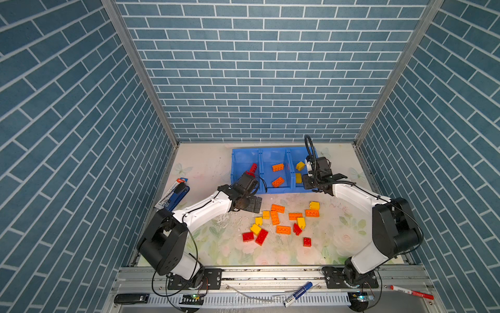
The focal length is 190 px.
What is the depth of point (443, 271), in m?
0.71
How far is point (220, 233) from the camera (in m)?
0.88
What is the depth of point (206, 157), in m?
1.18
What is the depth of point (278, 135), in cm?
124.7
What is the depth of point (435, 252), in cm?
73.5
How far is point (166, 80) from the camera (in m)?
0.96
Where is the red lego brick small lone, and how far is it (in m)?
(306, 242), 0.836 m
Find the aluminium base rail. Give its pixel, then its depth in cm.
(243, 289), 73.9 cm
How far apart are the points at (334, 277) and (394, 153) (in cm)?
65.2
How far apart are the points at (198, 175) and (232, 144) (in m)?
0.30
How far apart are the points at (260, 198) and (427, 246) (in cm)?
69.7
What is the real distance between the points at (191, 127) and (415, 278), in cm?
132.3
